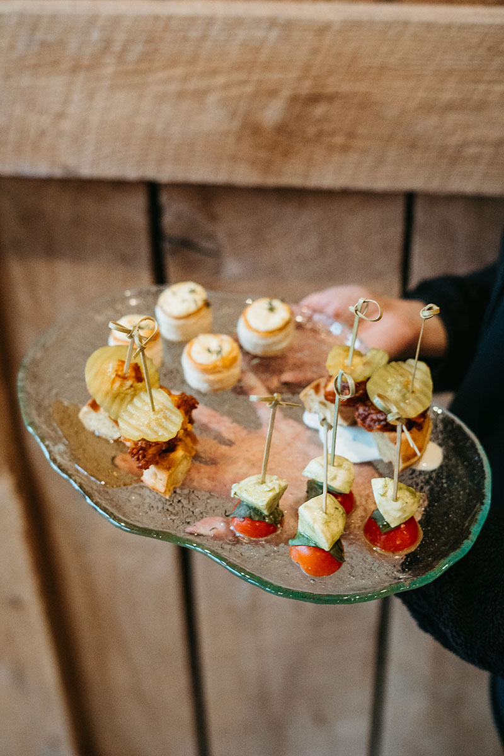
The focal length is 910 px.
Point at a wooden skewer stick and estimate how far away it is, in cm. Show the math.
Position in the image: (325, 462)
Edge pixels: (324, 513), (325, 417)
Span in pixels = √((325 - 324)² + (513 - 417)²) = 96 px
Actual span ≈ 6.0 cm
Distance from the camera = focal length × actual span / span in pixels = 910 × 6.0 / 96 = 56.9 cm
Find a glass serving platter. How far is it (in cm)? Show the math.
Position in the image: (241, 460)
Edge pixels: (22, 373), (472, 544)
Span in pixels = √((472 - 22)² + (544 - 373)²) = 481 px
Actual span ≈ 34.0 cm
Distance from the camera = focal length × actual span / span in pixels = 910 × 34.0 / 481 = 64.3 cm
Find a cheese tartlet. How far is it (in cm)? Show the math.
Position in the image: (184, 311)
Edge pixels: (176, 341), (190, 281)
Span in pixels = √((190 - 176)² + (341 - 281)²) = 62 px
Actual span ≈ 5.1 cm
Distance from the camera = focal length × actual span / span in pixels = 910 × 5.1 / 62 = 74.9 cm
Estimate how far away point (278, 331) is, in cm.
73.6
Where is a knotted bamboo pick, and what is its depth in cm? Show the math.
Position in the image: (399, 431)
Edge pixels: (387, 397), (397, 499)
Span in pixels = √((397 - 387)² + (499 - 397)²) = 102 px
Actual span ≈ 6.7 cm
Distance from the camera = focal length × actual span / span in pixels = 910 × 6.7 / 102 = 59.8 cm
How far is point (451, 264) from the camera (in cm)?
85.8
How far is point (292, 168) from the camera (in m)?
0.785
